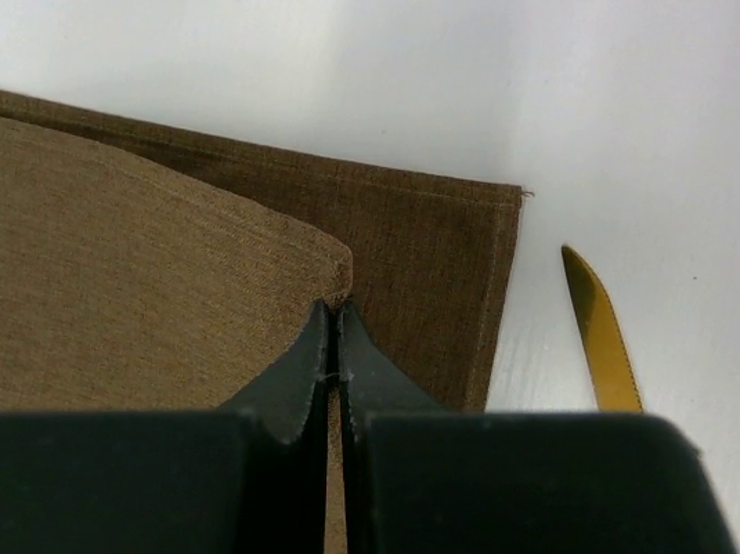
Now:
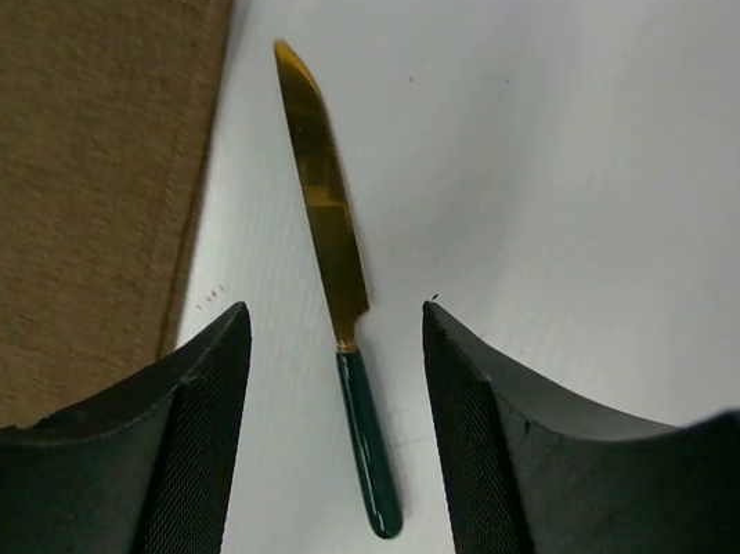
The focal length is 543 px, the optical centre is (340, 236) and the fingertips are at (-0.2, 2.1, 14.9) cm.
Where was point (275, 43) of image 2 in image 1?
[562, 247]
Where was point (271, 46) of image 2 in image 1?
[559, 249]
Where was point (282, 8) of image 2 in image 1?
[565, 220]
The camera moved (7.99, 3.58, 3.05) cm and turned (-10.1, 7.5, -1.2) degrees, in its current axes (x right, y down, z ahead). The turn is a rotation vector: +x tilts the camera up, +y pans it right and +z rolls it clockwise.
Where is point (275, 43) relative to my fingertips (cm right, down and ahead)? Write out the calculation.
Same point in image 1: (562, 247)
Lens distortion: small
Without the rotation = (562, 247) rotated by (10.1, -7.5, 1.2) degrees = (485, 156)
Disparity in x = 485 - 275 = 210 px
Pixels from centre = 485 - 340 = 145 px
Depth = (focal length * move right - pixels from centre * move ahead) / disparity = (543 * 7.99 - 145 * 3.05) / 210 = (4338.57 - 442.25) / 210 = 3896.32 / 210 = 18.6 cm
Right of the camera = (x - centre x) * depth / focal length = (275 - 340) * 18.6 / 543 = -2.2 cm
Down from the camera = (y - centre y) * depth / focal length = (43 - 236) * 18.6 / 543 = -6.6 cm
Offset = (right, down, depth) - fingertips = (-2.2, -6.6, 18.6) - (-0.2, 2.1, 14.9) = (-2.0, -8.7, 3.7) cm
Would the fingertips close on that exact spot? no
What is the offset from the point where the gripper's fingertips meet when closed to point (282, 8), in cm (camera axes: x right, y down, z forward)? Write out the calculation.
Same point in image 1: (565, 220)
Lens distortion: small
Without the rotation = (565, 220) rotated by (10.1, -7.5, 1.2) degrees = (490, 129)
Disparity in x = 490 - 282 = 208 px
Pixels from centre = 490 - 340 = 150 px
Depth = (focal length * move right - pixels from centre * move ahead) / disparity = (543 * 7.99 - 150 * 3.05) / 208 = (4338.57 - 457.5) / 208 = 3881.07 / 208 = 18.7 cm
Right of the camera = (x - centre x) * depth / focal length = (282 - 340) * 18.7 / 543 = -2.0 cm
Down from the camera = (y - centre y) * depth / focal length = (8 - 236) * 18.7 / 543 = -7.9 cm
Offset = (right, down, depth) - fingertips = (-2.0, -7.9, 18.7) - (-0.2, 2.1, 14.9) = (-1.8, -10.0, 3.8) cm
Would the fingertips close on that exact spot? no
